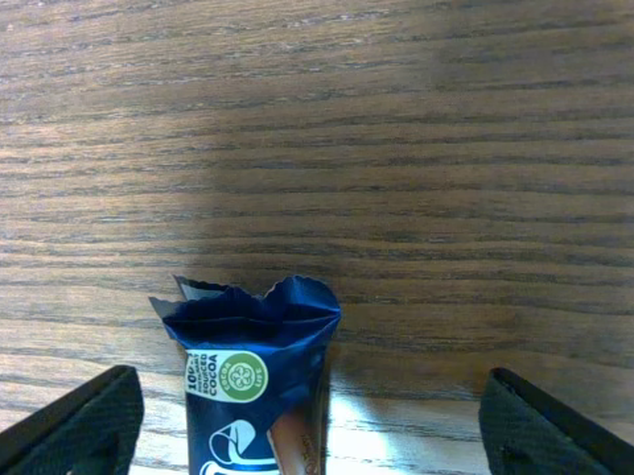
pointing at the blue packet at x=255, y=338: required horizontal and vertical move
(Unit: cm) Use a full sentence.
To point right at the blue packet at x=255, y=338, I need to shift 1.0 cm to the left and 1.4 cm up.
